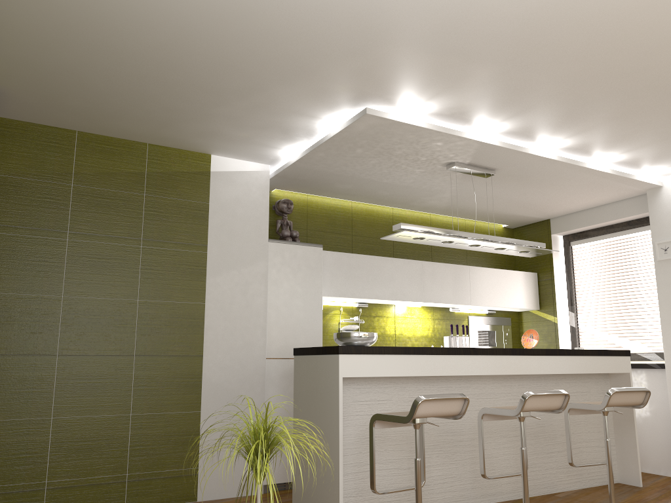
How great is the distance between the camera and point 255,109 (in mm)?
4025

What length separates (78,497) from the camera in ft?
13.1

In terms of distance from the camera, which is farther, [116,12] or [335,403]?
[335,403]

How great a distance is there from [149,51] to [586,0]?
2308 millimetres

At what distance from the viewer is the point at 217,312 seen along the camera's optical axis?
4.69 m

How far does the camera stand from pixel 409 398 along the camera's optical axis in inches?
162

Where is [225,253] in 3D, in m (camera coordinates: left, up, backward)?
(0.91, -0.02, -4.81)

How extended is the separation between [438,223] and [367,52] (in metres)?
3.60

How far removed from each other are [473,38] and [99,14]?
1.94m

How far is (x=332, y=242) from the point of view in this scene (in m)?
5.89

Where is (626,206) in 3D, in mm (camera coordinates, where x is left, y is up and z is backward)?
(-2972, 458, -5929)

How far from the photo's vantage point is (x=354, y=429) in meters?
3.85

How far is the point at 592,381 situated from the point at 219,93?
3.92 m

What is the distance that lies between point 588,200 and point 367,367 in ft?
11.5

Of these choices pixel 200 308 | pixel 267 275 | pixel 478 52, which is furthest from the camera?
pixel 267 275

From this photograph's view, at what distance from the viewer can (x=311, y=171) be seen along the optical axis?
16.6ft

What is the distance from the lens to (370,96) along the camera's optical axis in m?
3.83

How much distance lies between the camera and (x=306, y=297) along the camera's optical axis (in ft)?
16.8

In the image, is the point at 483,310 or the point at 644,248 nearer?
the point at 644,248

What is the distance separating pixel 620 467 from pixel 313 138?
386 centimetres

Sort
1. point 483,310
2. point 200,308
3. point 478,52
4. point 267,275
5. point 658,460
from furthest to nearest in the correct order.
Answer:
point 483,310, point 658,460, point 267,275, point 200,308, point 478,52

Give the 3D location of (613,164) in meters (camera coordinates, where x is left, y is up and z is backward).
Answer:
(-2.47, 0.77, -5.16)

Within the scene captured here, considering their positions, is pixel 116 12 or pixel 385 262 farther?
pixel 385 262
